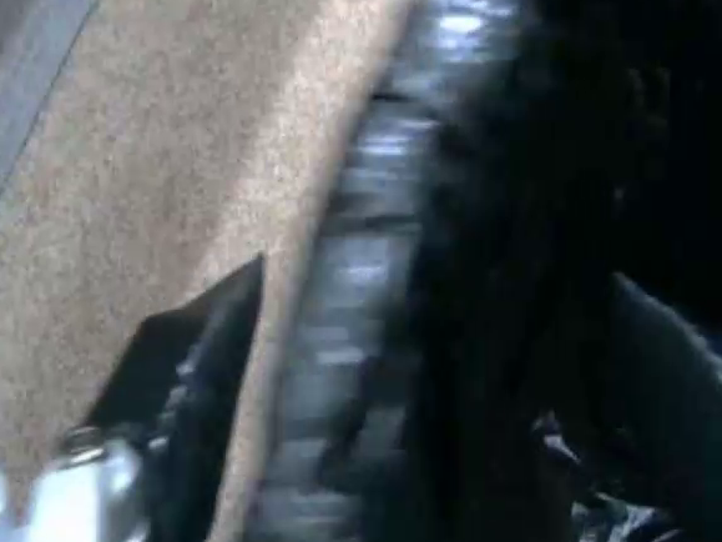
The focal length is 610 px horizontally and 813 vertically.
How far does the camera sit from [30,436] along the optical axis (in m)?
0.349

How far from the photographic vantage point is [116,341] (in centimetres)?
36.3

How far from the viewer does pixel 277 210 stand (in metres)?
0.382

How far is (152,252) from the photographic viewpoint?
0.377 m

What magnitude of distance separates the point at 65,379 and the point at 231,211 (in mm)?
121

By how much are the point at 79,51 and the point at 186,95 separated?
0.075 meters

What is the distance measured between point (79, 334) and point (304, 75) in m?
0.185

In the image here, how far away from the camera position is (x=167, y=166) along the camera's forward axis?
15.41 inches

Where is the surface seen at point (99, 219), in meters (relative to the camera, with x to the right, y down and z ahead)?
(-0.161, -0.024, 0.383)

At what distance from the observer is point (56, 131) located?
39.6cm

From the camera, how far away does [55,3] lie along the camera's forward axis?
385 mm

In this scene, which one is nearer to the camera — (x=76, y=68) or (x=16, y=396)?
(x=16, y=396)

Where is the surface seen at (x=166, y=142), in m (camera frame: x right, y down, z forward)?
(-0.124, -0.061, 0.396)

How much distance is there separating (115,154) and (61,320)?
85mm

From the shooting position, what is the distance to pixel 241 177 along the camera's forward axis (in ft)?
1.273

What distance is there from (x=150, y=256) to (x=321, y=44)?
6.00 inches

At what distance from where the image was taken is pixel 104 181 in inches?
15.30

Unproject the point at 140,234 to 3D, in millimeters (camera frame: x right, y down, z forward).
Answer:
(-135, -17, 380)

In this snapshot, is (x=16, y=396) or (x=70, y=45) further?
(x=70, y=45)

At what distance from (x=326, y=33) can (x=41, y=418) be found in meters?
0.252
